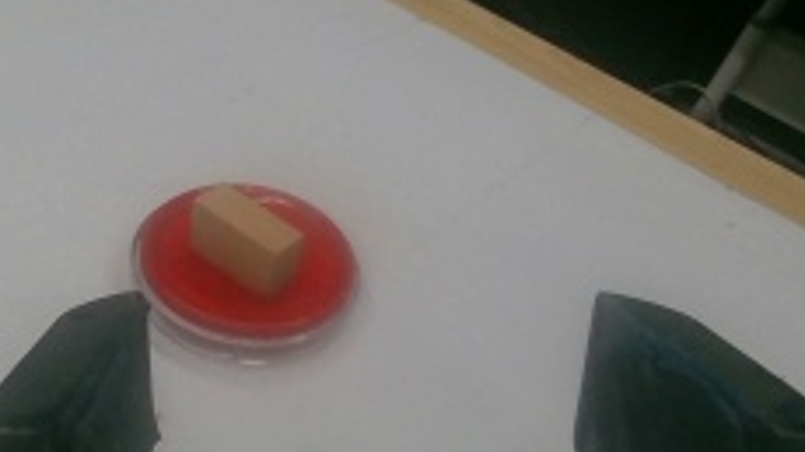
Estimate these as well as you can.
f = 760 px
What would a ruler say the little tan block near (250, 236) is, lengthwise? roughly 3.9 centimetres
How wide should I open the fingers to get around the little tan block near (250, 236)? roughly 2.3 centimetres
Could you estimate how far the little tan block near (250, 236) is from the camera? roughly 24.0 centimetres
